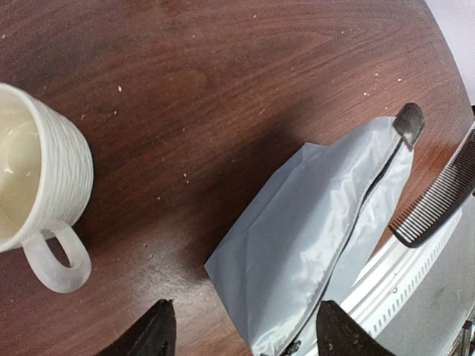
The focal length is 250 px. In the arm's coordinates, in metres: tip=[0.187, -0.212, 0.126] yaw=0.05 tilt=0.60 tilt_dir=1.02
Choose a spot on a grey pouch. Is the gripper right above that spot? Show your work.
Grey pouch: at (297, 248)
Where the gripper would land: (196, 254)
Offset right in the image ≈ 0.041 m
Offset up in the image ≈ 0.020 m
Image right, in the arm's axes = (cos(yaw), sin(yaw)) = (cos(0.05), sin(0.05)) = (0.999, 0.050)
Image up, in the arm's axes = (-sin(yaw), cos(yaw)) = (-0.050, 0.999)
Move = offset right × image right + offset up × image up = 0.041 × (0.999, 0.050) + 0.020 × (-0.050, 0.999) = (0.040, 0.022) m
Target = tip + move = (0.187, -0.212) + (0.040, 0.022) = (0.227, -0.190) m
Distance to move = √(0.040² + 0.022²) = 0.046 m
Lined up (within 0.02 m)? 0.046 ≥ 0.02, so no
